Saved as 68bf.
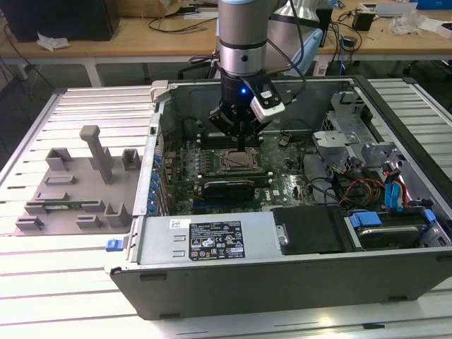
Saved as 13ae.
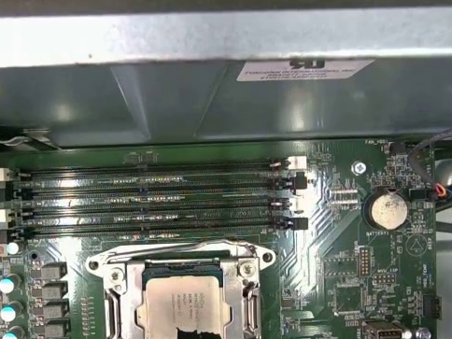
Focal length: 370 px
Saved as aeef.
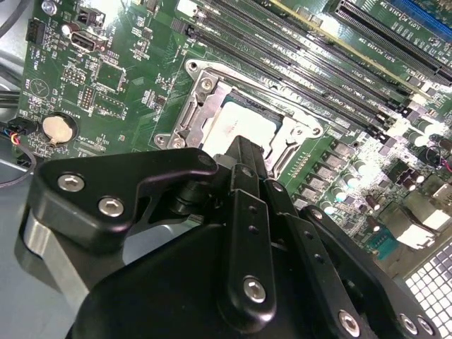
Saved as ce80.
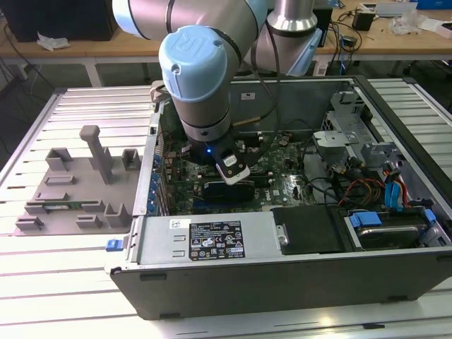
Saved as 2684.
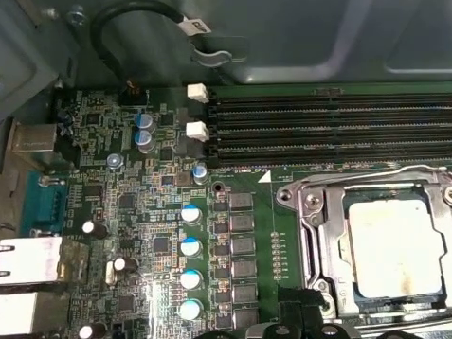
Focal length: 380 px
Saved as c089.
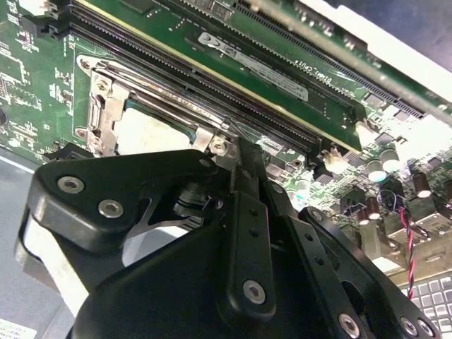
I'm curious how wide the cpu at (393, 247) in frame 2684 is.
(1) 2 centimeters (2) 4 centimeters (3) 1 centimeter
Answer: (2)
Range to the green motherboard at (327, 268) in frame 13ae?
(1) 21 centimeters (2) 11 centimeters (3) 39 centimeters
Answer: (1)
